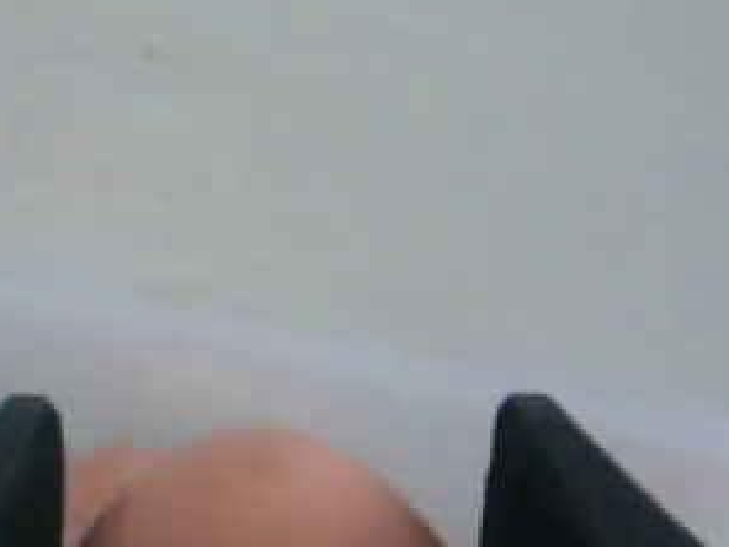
Looking at this photo, what's the depth of the surface at (717, 427) (cm)? Reply in plain English.
=> That's 25.7 cm.
State how much farther from the camera the surface at (158, 314) is than the surface at (8, 434). Report lengths in cm. Reply in plain English.
=> by 15.6 cm
How far is the surface at (156, 383) from me, looking through this camera (cm)? Reply in plain English.
=> Looks like 25.5 cm.
